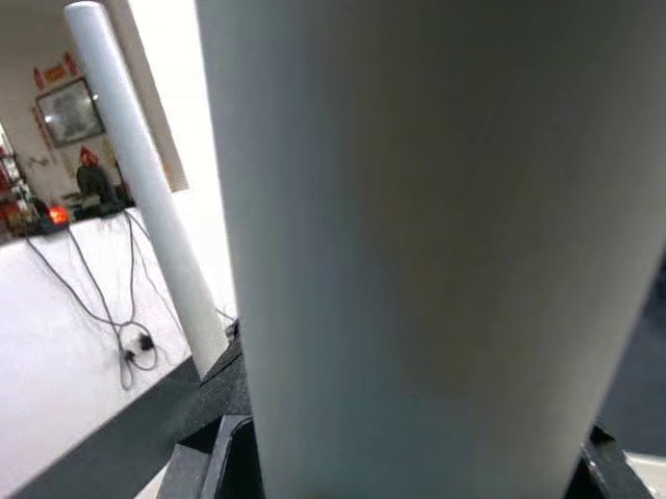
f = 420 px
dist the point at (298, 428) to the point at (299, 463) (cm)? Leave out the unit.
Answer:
0.7
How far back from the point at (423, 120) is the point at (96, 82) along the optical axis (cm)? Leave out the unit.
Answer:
25.9
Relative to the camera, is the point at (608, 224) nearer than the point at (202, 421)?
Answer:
yes
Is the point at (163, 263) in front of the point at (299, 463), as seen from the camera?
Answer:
no
